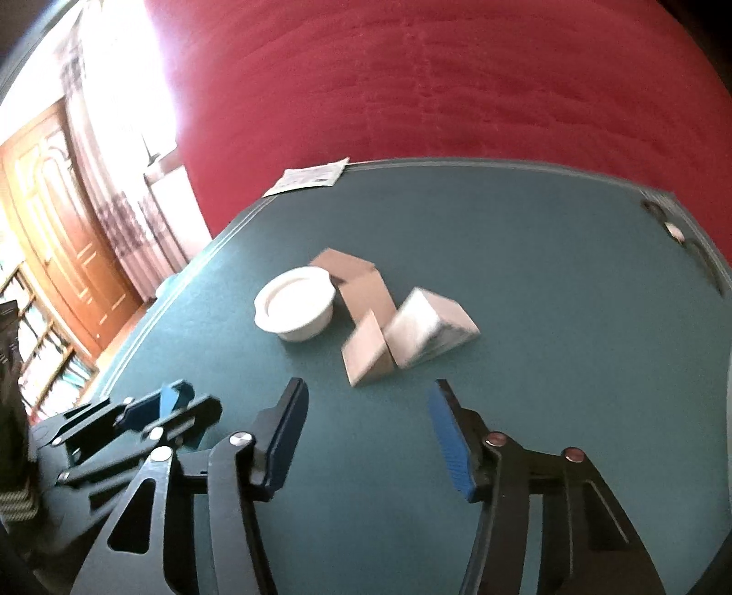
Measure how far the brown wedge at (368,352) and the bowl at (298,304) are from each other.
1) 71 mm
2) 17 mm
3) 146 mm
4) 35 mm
1

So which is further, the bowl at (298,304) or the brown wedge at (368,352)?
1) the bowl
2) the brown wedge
1

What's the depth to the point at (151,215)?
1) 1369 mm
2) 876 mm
1

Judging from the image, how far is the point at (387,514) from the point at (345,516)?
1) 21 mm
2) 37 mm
1

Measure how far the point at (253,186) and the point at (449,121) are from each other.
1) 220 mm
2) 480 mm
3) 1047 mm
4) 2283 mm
2

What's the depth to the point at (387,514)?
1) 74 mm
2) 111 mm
2

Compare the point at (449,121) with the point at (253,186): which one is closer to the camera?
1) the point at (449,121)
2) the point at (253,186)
1

